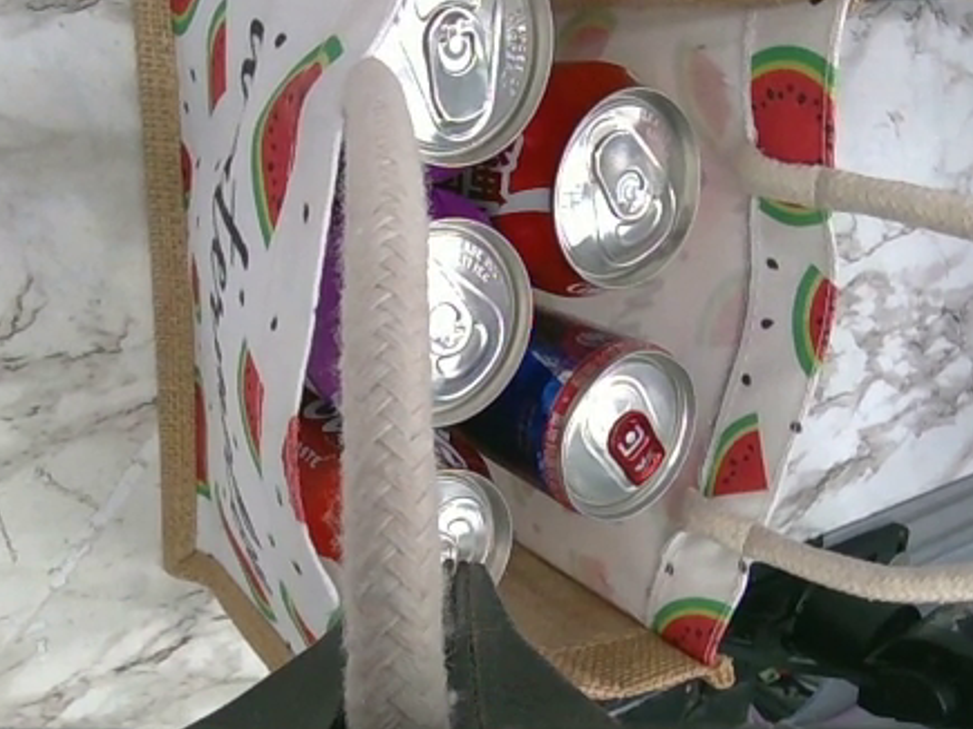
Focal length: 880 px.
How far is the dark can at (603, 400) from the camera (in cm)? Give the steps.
Actual span ≈ 4.8 cm
Edge pixels: (546, 491), (641, 340)
Span in the image = √((641 - 546)² + (491 - 340)²) = 178 px
Distance = focal length × actual span / span in the image = 880 × 4.8 / 178 = 23.7 cm
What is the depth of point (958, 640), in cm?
48.0
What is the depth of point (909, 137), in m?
0.482
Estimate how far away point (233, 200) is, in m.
0.209
